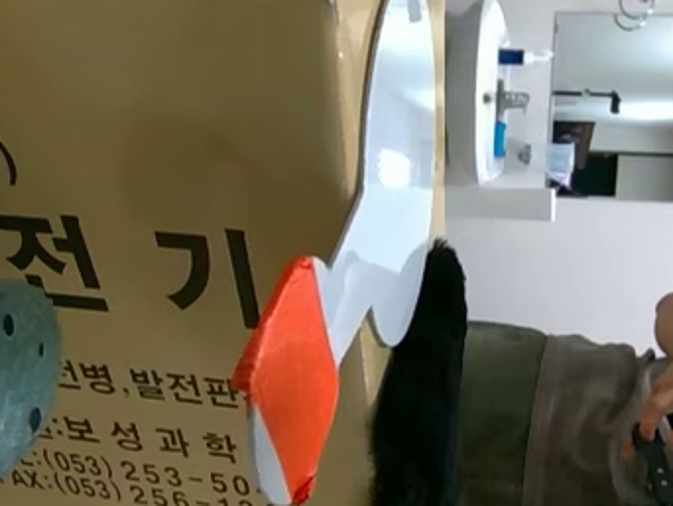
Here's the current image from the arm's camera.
the spot at (268,420) range from camera (cm):
8
the spot at (618,404) distance from lens (cm):
98
far object the spot at (65,144) vs the spot at (500,73):
spot at (500,73)
the spot at (140,319) to the spot at (268,420) straight line (cm):
6
camera range to the spot at (581,436) (cm):
97
deeper of the spot at (113,93) and the spot at (140,319):
spot at (140,319)
Euclidean distance the spot at (500,73) to the spot at (113,93) (cm):
228
